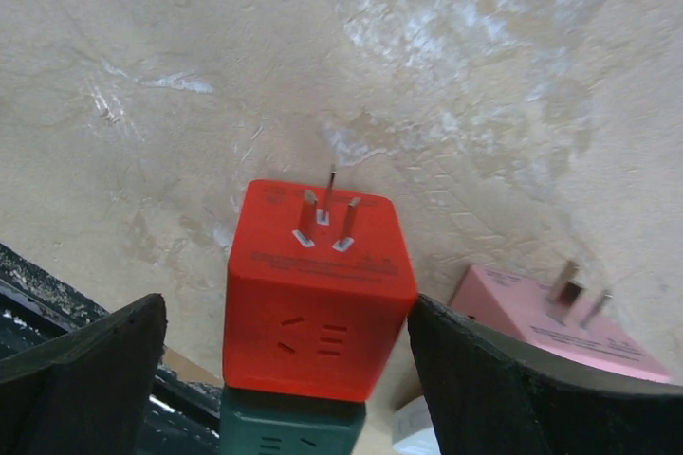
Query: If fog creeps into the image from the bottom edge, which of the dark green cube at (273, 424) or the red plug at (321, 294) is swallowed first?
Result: the dark green cube
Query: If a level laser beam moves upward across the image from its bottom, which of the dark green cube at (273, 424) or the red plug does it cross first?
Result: the dark green cube
